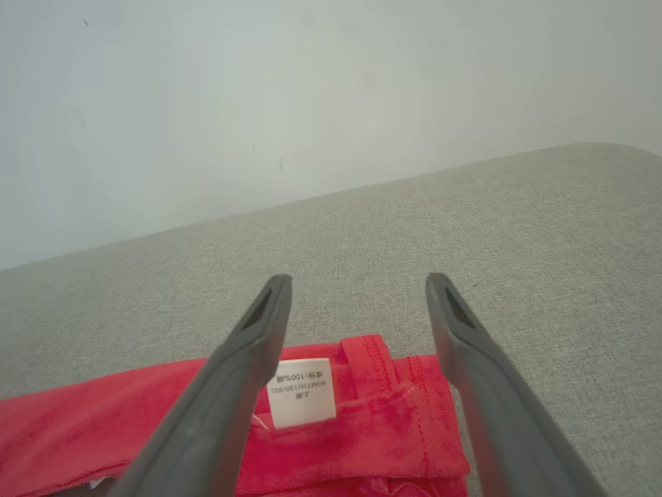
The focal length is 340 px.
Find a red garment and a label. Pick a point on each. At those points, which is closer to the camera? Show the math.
Red garment: at (31, 444), depth ≈ 16.4 cm
Label: at (301, 385), depth ≈ 13.5 cm
Comparison: 13.5 < 16.4
Closer: label
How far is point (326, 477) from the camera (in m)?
0.132
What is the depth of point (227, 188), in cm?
54.5
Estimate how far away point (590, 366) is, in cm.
16.5
